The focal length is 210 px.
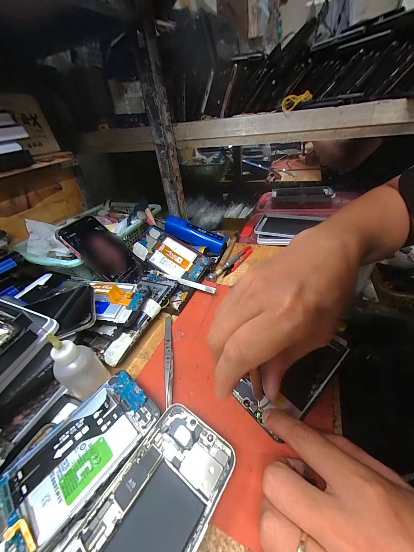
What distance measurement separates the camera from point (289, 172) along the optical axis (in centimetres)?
83.4

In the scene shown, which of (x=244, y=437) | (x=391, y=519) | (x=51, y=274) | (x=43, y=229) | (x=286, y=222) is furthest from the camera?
(x=286, y=222)

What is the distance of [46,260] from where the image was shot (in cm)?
34.0

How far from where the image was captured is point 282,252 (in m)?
0.180

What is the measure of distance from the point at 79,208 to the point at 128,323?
1.228 ft

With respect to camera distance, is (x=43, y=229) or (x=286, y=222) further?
(x=286, y=222)

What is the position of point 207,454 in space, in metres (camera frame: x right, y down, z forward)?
(0.001, 0.141, 0.168)

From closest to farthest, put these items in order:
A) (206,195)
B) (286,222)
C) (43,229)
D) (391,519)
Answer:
(391,519) < (43,229) < (286,222) < (206,195)

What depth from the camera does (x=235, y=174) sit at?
0.839m

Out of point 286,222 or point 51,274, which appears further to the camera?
point 286,222

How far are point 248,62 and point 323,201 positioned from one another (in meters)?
0.422

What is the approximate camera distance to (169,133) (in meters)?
0.363

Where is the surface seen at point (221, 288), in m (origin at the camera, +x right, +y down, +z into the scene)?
(0.025, 0.020, 0.353)

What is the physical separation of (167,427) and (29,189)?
47.7 centimetres

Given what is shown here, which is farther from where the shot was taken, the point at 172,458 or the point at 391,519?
the point at 172,458

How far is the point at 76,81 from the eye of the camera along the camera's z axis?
36.5 centimetres

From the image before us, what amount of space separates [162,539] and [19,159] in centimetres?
47.2

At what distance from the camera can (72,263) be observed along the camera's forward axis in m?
0.331

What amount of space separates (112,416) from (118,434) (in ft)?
0.054

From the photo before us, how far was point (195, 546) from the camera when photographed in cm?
13.3

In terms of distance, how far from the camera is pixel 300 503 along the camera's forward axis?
12.5 cm

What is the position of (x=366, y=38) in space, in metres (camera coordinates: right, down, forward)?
(0.209, -0.312, 0.279)

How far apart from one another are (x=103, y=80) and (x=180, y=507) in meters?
0.581
